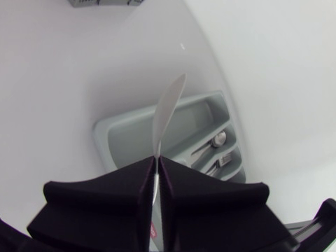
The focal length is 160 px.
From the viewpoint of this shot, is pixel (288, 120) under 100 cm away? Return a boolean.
true

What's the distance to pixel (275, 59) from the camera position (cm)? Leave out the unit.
50.0

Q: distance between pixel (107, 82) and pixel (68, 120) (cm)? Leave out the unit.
9.0

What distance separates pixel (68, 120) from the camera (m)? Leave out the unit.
0.176

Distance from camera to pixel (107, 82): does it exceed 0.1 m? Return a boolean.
true

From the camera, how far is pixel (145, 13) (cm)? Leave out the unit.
35.4

